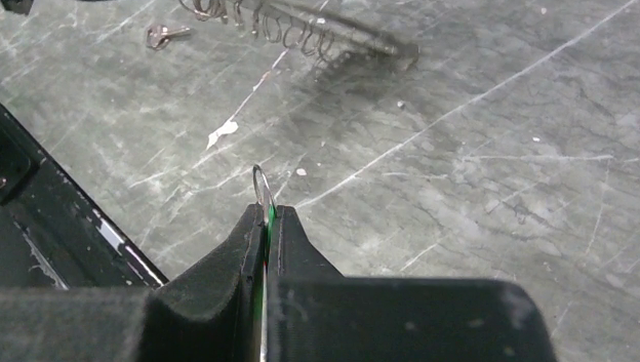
Depth of the green key at (258,184) from the viewer?
A: 35.7cm B: 64.0cm
A
depth from camera for the point at (335,4)
A: 26.2cm B: 39.5cm
B
how far is it the green key at (258,184) to the point at (245,118)
A: 2.5cm B: 6.4cm C: 4.0cm D: 10.2cm
B
Can you tell how far the point at (212,212) is from the camera?
A: 73.5cm B: 36.3cm
B
Could you estimate how far the point at (245,118) is from the camera?
A: 38.2cm B: 16.0cm C: 24.7cm D: 10.3cm
A
Is the point at (241,10) nearer to the camera than the point at (412,264), or the other way round?
A: the point at (241,10) B: the point at (412,264)
B
Depth reading at the point at (624,126)?
A: 64.0cm B: 31.2cm
B
